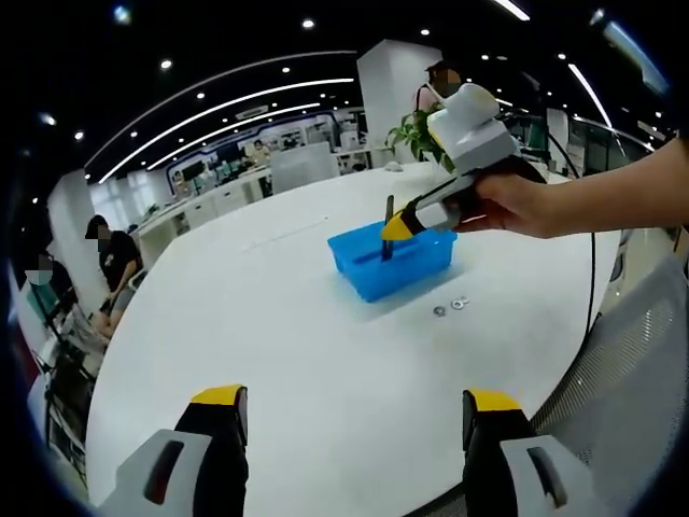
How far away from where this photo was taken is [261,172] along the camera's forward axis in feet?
7.644

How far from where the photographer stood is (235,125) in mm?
3628

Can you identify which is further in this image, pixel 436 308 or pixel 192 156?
pixel 192 156

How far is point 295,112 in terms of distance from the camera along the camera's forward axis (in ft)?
13.040

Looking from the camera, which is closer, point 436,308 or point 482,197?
point 482,197

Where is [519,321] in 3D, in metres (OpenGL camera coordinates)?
(0.205, -0.056, -0.228)

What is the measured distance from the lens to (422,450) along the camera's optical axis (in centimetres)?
14.4

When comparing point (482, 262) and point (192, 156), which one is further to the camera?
point (192, 156)

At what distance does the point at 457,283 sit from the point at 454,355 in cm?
12.5

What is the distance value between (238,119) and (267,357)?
17.752 feet

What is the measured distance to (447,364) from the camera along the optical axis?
21.0 cm

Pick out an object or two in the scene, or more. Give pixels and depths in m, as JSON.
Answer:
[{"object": "tweezers", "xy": [390, 209], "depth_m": 0.263}, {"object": "table", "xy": [269, 322], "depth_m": 0.304}, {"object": "blue container", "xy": [371, 281], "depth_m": 0.284}]

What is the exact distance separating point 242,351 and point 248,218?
0.651 meters

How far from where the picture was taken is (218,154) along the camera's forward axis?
3737 millimetres

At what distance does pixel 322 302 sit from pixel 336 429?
18.4 cm

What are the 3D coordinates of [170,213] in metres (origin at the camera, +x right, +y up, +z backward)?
(-2.244, 0.762, -1.994)

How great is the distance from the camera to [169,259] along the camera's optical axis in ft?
2.089

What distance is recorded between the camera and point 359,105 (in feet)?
13.916
